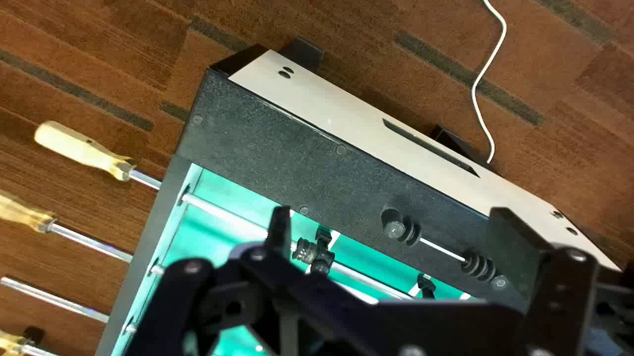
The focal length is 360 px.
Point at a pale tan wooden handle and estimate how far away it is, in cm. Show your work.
Pixel: (58, 137)
Opposite edges: (79, 162), (90, 138)
Apparent size = √((90 − 79)² + (162 − 138)²) = 26 px
True size ≈ 3.5 cm
Distance = focal length × true size ÷ apparent size = 360 × 3.5 ÷ 26 = 48.5 cm
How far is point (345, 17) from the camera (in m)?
1.263
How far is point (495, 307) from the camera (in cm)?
9.5
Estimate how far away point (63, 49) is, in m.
1.409
